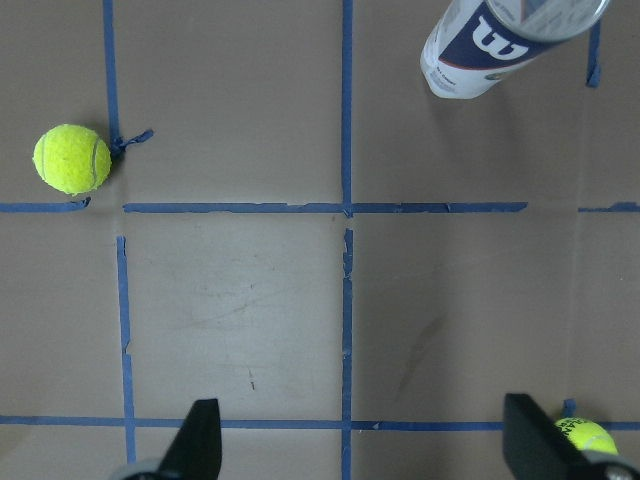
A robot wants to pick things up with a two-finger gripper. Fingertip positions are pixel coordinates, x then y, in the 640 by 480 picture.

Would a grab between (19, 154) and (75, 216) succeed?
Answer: No

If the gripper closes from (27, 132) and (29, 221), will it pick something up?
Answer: No

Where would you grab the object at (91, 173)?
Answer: [[76, 204], [79, 115]]

